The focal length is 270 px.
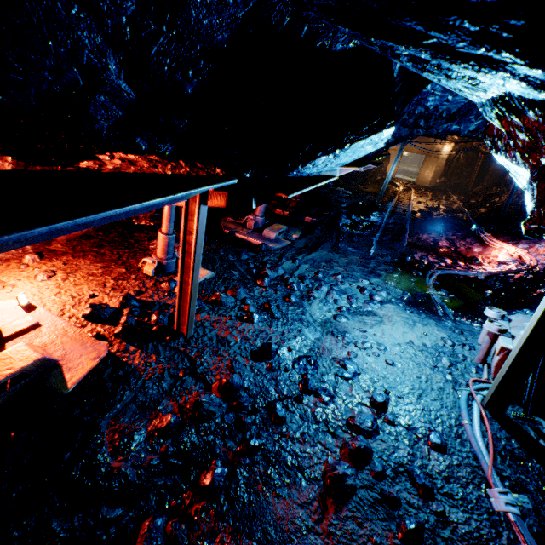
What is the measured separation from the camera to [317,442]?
2.73 metres

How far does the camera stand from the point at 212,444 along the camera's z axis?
257 centimetres

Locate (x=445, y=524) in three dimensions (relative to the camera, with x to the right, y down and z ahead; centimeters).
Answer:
(146, 211, 229)

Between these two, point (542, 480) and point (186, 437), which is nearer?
point (186, 437)

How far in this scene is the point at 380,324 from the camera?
15.5 ft

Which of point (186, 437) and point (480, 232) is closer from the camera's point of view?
point (186, 437)

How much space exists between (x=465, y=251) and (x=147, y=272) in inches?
370

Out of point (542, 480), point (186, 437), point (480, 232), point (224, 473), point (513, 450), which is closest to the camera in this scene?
point (224, 473)

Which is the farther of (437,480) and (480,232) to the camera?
(480,232)

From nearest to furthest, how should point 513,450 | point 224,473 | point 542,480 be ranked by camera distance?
point 224,473 < point 542,480 < point 513,450

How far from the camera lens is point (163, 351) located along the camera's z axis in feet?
10.6

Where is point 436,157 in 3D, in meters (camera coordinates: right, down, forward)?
(13.54, -9.46, 22.52)

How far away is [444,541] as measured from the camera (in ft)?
7.19

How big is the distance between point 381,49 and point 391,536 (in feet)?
10.5

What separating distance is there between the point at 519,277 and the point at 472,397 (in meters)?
4.96

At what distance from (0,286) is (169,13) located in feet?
13.9

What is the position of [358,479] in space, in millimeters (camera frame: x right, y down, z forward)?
(779, 1880, 2480)

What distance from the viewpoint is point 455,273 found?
714cm

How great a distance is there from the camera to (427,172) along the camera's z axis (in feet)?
76.5

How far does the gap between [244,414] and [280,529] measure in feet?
3.19

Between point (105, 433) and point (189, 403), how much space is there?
721mm

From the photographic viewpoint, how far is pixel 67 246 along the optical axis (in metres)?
4.95

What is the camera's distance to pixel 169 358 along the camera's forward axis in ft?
10.4
